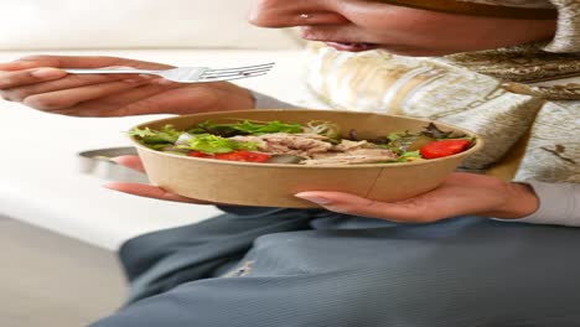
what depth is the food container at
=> 70.4 cm
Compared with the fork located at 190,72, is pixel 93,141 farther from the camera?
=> yes
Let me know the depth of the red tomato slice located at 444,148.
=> 75.8 cm
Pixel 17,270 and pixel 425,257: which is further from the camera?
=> pixel 17,270
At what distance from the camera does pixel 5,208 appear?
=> 95.6 cm
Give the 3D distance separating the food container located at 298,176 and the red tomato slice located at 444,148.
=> 9.7 cm
